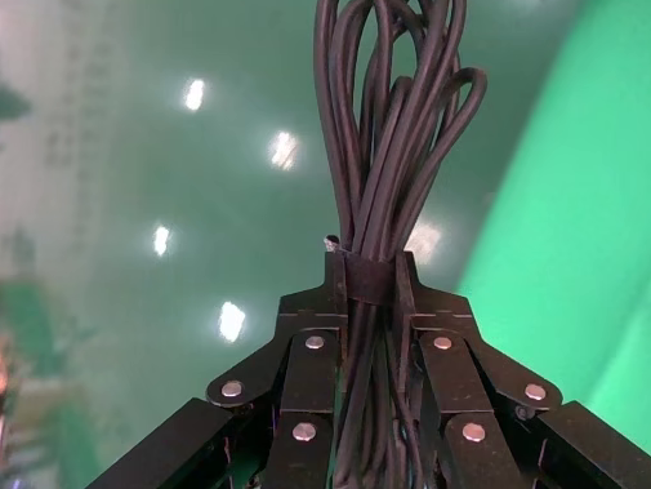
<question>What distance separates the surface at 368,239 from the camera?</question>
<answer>15.3 cm</answer>
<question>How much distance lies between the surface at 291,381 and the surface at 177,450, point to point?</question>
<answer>2.6 cm</answer>
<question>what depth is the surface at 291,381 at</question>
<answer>10.8 cm</answer>
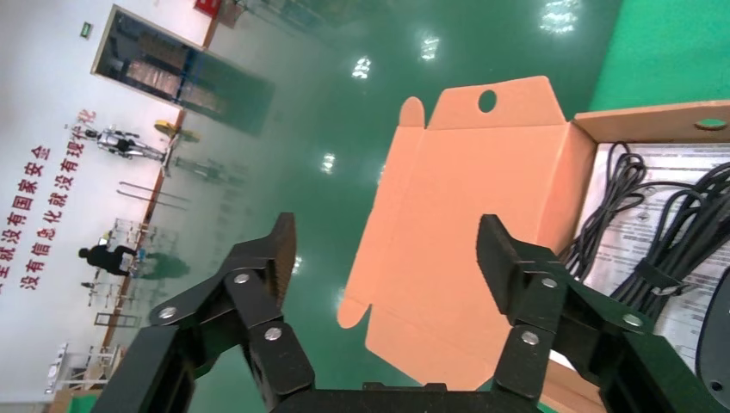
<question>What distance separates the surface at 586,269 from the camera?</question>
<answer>30.2 cm</answer>
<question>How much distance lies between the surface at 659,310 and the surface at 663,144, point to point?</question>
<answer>13.0 cm</answer>
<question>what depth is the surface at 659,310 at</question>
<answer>25.3 cm</answer>
